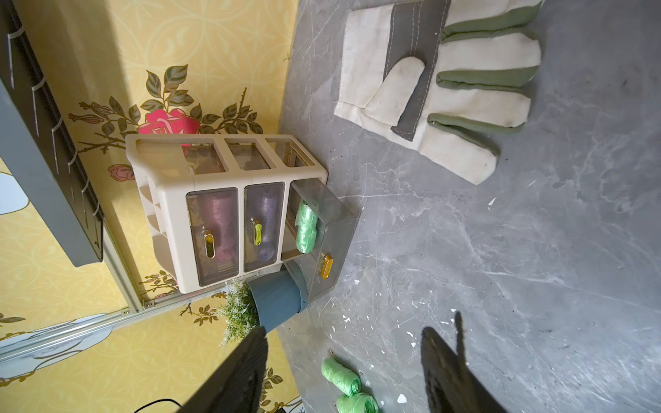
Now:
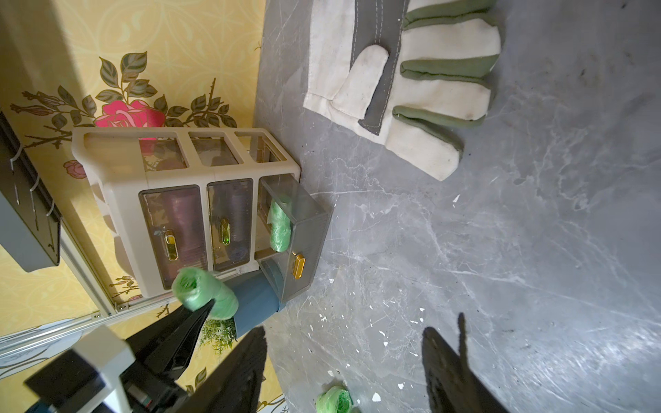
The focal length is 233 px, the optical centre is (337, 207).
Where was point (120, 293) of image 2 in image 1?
[147, 291]
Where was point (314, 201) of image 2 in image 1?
[341, 204]
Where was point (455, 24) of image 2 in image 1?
[494, 38]
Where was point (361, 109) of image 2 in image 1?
[394, 117]
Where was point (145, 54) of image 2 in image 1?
[185, 66]
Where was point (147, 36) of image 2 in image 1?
[188, 50]
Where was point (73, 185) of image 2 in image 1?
[115, 187]
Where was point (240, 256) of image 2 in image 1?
[267, 257]
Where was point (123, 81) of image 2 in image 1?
[165, 91]
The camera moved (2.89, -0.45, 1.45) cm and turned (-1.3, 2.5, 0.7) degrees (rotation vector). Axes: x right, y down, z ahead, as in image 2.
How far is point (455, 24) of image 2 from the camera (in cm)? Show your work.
In image 1: (494, 38)
Lens distortion: small, but non-square pixels can throw off triangulation
Depth by eye ≈ 18.4 cm
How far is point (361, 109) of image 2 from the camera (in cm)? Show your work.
In image 1: (394, 117)
Lens distortion: small, but non-square pixels can throw off triangulation
Depth by eye ≈ 27.2 cm
